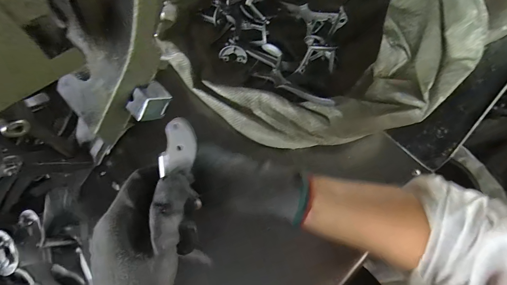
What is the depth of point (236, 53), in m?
0.42
